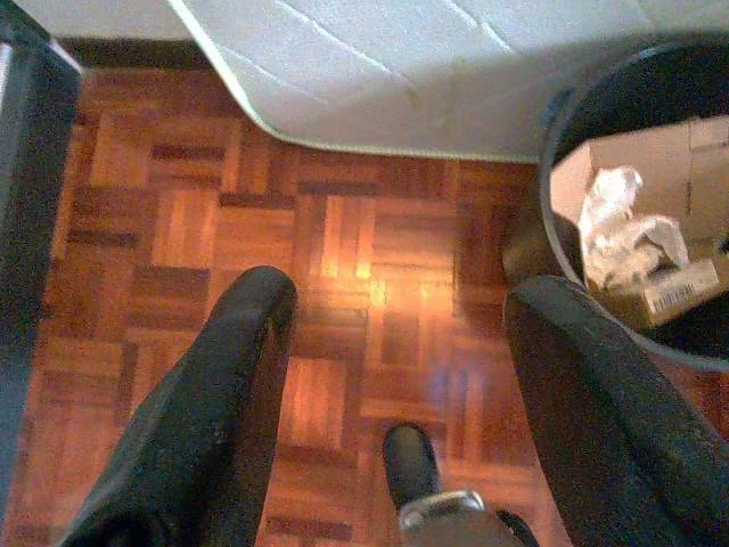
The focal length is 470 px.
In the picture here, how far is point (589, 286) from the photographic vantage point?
52.1 centimetres

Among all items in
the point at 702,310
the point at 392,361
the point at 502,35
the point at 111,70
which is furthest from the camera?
the point at 111,70

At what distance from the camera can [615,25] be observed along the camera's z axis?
1.338 feet

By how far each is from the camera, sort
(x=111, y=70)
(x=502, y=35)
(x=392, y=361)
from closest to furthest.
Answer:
1. (x=502, y=35)
2. (x=392, y=361)
3. (x=111, y=70)

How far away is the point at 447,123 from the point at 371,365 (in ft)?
1.140

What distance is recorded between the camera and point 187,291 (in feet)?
2.337

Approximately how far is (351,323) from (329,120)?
0.938 ft

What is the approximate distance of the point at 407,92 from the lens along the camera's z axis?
0.541 meters

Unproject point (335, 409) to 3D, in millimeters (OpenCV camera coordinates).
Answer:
(-43, 191, 665)

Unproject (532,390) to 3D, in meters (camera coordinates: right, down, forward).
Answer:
(0.034, 0.023, 0.093)

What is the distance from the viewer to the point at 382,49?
18.29 inches

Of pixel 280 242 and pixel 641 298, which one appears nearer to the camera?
pixel 641 298

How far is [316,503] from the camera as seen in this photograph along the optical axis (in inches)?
25.55

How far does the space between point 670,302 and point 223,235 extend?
597 millimetres

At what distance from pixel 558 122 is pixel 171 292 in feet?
1.907

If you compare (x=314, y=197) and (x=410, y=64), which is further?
(x=314, y=197)

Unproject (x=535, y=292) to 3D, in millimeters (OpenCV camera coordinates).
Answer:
(35, 3, 95)

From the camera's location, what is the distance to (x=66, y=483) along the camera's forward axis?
2.230ft

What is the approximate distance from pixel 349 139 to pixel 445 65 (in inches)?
8.89

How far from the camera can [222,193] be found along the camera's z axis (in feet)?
2.405

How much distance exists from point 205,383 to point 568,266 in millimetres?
375

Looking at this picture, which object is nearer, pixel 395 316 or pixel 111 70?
pixel 395 316

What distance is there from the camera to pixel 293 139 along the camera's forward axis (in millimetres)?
697
